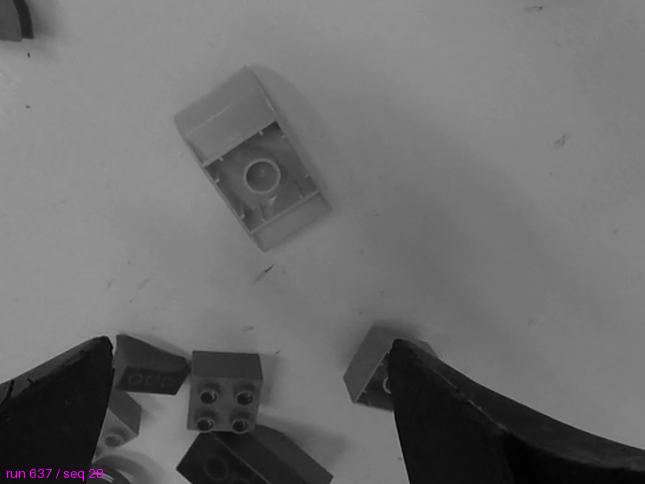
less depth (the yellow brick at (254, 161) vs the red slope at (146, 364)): The yellow brick.
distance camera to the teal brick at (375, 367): 0.228 m.
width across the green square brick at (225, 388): 0.031 m.
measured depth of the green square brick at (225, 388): 0.229 m.
